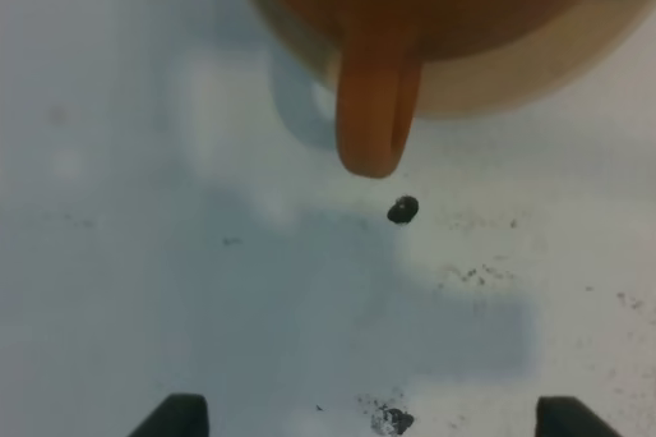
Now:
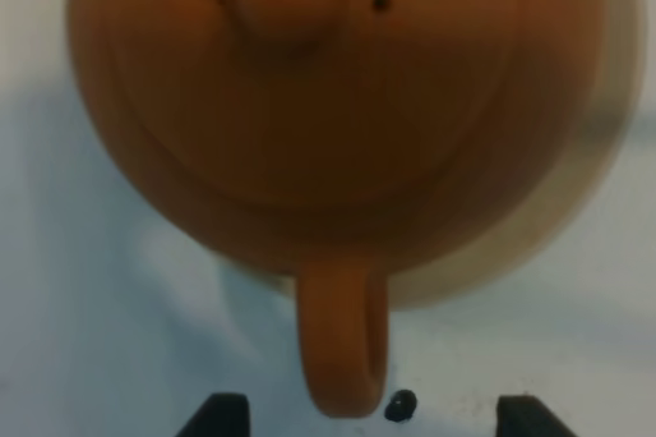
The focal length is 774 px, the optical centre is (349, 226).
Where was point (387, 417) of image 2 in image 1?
[388, 216]
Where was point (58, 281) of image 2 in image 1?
[125, 32]
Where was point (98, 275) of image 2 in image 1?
[163, 34]
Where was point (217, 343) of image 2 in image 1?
[254, 119]
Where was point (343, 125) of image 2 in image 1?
out of view
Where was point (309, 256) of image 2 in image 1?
[363, 11]
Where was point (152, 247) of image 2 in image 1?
[215, 18]
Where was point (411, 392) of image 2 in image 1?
[414, 199]
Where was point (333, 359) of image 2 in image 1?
[362, 108]
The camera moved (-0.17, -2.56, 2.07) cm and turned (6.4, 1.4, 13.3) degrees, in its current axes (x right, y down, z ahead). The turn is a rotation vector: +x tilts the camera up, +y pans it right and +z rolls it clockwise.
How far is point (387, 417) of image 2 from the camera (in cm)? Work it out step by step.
Same point in image 1: (388, 216)
Lens distortion: small
Corrected for the turn = (388, 216) rotated by (-6.4, -1.4, -13.3) degrees = (376, 295)
Parallax in y = 295 - 417 = -122 px
Pixels from centre = 295 - 226 = 69 px
Depth = (focal length × move down - pixels from centre × move ahead) / parallax = (774 × (-2.56) - 69 × 2.07) / (-122) = (-1981.44 - 142.83) / (-122) = -2124.27 / (-122) = 17.4 cm
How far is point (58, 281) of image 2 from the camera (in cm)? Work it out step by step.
Same point in image 1: (125, 32)
Lens distortion: small
Corrected for the turn = (125, 32) rotated by (-6.4, -1.4, -13.3) degrees = (80, 178)
Parallax in y = 178 - 281 = -103 px
Pixels from centre = 178 - 226 = -48 px
Depth = (focal length × move down - pixels from centre × move ahead) / parallax = (774 × (-2.56) - (-48) × 2.07) / (-103) = (-1981.44 - (-99.36)) / (-103) = -1882.08 / (-103) = 18.3 cm
